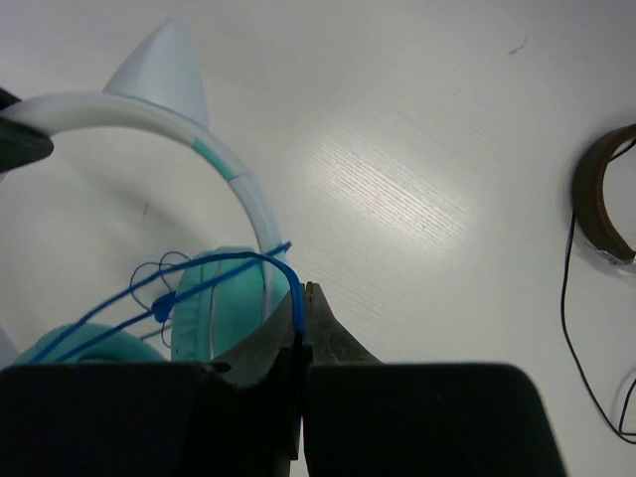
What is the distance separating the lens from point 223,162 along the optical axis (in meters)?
0.170

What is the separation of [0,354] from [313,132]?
327mm

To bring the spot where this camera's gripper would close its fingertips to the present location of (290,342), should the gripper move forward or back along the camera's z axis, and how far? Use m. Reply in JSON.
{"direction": "back", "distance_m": 0.059}

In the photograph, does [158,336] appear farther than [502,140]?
No

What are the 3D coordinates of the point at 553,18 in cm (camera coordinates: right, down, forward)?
(23.7, -22.7, 39.5)

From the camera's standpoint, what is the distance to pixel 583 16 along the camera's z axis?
40.0cm

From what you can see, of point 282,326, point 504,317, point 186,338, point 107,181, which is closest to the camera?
point 282,326

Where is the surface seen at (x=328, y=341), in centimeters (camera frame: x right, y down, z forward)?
(0.2, 2.3, 8.9)

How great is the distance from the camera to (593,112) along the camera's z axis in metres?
0.405

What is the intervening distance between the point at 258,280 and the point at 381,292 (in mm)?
218

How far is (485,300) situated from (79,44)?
1.433 ft

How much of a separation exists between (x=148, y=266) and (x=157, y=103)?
0.673 feet

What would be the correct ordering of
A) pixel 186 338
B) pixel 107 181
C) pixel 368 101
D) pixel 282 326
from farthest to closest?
pixel 368 101 > pixel 107 181 > pixel 186 338 > pixel 282 326

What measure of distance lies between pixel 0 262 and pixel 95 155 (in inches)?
4.64

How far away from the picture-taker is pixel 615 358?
41.9cm

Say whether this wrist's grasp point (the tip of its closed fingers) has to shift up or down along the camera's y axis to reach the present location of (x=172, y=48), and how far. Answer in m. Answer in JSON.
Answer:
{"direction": "up", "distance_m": 0.108}

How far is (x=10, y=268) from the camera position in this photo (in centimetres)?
32.3

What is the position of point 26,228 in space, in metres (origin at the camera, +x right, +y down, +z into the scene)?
(-0.245, -0.011, 0.324)

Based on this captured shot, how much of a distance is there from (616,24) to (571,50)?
0.194ft

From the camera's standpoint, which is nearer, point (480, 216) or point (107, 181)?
point (107, 181)

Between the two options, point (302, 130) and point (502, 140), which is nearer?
point (302, 130)

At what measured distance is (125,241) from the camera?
1.106 feet

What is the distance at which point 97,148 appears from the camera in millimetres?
331

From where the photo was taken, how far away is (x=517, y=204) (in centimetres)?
39.5

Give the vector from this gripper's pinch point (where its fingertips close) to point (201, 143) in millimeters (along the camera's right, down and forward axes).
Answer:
(-46, -61, 19)

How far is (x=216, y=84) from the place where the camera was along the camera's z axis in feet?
1.131

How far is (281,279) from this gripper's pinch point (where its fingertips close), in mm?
34
